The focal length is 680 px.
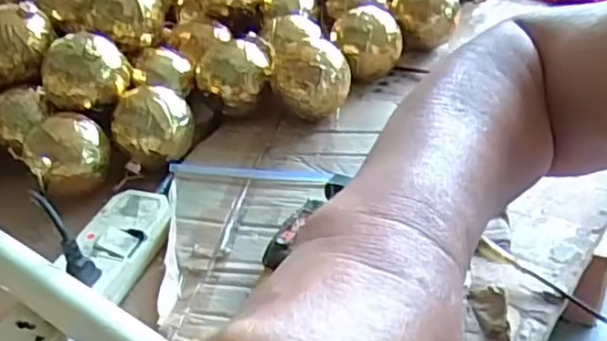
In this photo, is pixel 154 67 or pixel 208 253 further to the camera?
pixel 154 67

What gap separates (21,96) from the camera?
63.3cm

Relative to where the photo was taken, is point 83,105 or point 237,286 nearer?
point 237,286

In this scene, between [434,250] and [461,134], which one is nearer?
[434,250]

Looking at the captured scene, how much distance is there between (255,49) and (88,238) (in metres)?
0.262

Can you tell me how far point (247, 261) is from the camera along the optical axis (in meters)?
0.527

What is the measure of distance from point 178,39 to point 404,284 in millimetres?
595

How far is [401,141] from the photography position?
26.9cm

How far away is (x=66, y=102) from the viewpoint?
0.617 m

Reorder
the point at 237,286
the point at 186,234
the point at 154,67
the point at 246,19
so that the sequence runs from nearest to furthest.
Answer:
1. the point at 237,286
2. the point at 186,234
3. the point at 154,67
4. the point at 246,19

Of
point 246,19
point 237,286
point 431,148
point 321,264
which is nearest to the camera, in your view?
point 321,264

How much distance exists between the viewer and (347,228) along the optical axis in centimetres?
21.6

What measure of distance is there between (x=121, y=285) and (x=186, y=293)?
0.049 meters

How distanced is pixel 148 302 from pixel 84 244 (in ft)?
0.239

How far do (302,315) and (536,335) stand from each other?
33.0 cm

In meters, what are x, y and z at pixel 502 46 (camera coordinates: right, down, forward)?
(0.096, -0.060, 0.329)

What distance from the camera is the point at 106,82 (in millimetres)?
618

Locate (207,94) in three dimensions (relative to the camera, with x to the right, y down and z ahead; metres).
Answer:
(-0.095, -0.075, 0.673)

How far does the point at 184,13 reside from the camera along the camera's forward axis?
816 mm

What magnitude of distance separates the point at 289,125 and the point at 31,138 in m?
0.240

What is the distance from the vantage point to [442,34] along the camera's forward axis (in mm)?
770

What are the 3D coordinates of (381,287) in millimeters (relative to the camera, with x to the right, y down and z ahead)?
(21, 32, 187)

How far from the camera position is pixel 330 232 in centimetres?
21.8
